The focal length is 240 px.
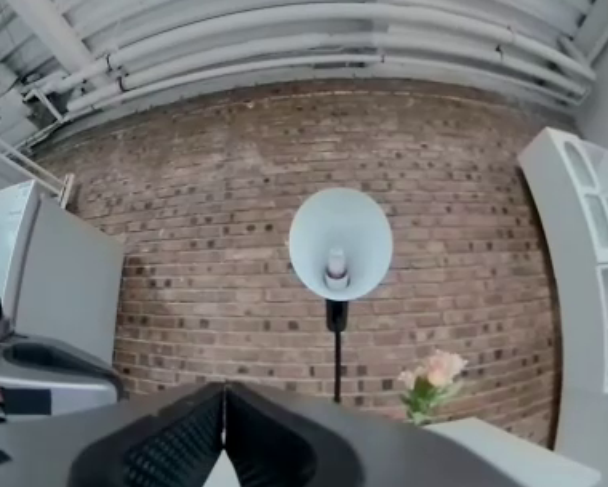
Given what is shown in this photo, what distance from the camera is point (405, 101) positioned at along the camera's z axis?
53.75 inches

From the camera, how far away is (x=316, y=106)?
1307 millimetres

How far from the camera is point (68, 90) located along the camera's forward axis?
0.94 m

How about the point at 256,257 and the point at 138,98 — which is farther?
the point at 138,98

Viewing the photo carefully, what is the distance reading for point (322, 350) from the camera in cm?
90.7

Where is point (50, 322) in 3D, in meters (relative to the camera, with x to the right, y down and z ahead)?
(-0.757, 0.246, 0.452)

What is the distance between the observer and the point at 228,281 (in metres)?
0.96

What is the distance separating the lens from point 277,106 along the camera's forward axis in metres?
1.30

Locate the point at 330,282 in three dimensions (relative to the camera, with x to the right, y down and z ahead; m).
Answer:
(0.045, 0.064, 0.411)

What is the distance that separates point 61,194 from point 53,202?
79.8 cm

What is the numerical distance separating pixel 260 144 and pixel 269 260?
0.61 meters

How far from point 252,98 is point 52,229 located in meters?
1.26

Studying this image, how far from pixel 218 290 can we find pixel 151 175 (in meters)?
0.77

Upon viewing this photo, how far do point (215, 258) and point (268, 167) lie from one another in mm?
513

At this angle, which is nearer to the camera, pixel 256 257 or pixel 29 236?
pixel 29 236

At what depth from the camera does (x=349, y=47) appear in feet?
4.19

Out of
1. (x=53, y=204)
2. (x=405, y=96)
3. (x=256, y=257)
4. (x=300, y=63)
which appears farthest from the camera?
(x=405, y=96)

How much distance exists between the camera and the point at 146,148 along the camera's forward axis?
1183mm

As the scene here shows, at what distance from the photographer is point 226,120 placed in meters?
1.25

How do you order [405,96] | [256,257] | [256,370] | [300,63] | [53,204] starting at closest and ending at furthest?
[53,204]
[256,370]
[256,257]
[300,63]
[405,96]

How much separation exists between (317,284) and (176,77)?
1.47 metres

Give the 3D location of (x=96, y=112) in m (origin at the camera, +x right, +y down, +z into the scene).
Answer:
(-1.523, -1.084, 1.308)
